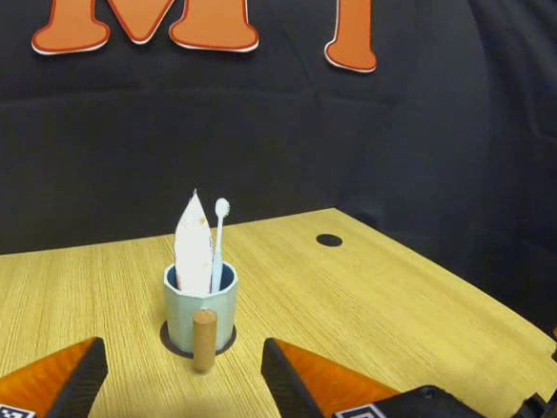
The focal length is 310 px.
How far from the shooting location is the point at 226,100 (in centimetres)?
49.5

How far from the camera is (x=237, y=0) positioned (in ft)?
1.333

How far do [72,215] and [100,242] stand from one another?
8.5 cm

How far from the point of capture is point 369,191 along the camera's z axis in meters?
0.814

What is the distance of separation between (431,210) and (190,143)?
716 mm

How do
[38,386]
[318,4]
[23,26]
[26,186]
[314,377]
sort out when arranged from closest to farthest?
[38,386] < [314,377] < [23,26] < [26,186] < [318,4]

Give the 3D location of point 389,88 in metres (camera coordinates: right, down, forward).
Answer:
(0.297, -0.322, 0.668)

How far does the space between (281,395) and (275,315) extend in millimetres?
304

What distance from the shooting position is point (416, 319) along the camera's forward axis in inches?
16.69

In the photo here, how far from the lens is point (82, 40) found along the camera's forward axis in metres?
0.314

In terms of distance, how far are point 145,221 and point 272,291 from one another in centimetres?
26.9

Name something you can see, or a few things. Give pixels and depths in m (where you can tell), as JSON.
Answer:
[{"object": "toothbrush", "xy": [220, 239]}, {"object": "wooden handle", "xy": [204, 339], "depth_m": 0.254}]

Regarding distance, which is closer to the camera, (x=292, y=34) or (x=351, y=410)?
(x=351, y=410)

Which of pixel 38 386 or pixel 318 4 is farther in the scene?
pixel 318 4

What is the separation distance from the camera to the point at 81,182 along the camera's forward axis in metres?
0.419

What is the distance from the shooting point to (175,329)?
302 mm

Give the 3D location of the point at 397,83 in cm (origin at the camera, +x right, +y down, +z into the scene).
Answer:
(32.5, -34.2, 67.1)

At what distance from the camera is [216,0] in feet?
1.276
